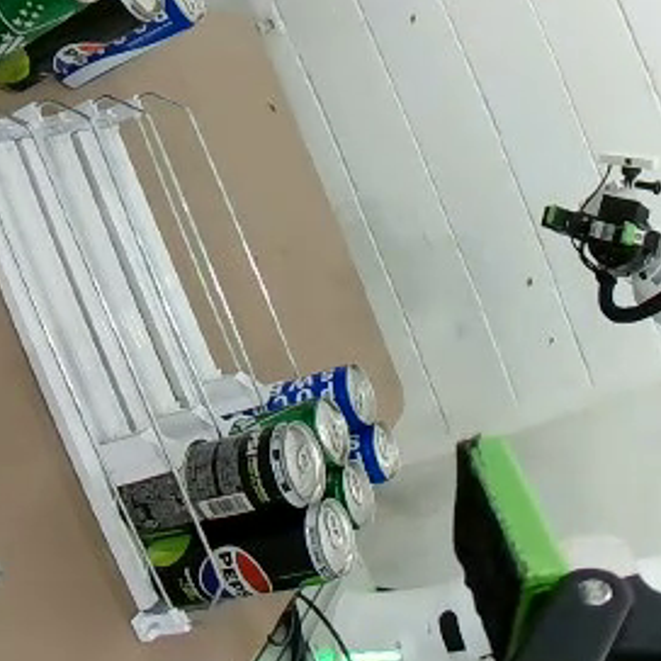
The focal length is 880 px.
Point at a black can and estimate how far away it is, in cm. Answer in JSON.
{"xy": [266, 470], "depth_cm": 52.3}
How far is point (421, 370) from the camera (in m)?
2.17
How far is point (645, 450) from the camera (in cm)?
196.8
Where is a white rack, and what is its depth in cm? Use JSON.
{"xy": [132, 380], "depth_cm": 65.4}
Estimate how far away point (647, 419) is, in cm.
196.1
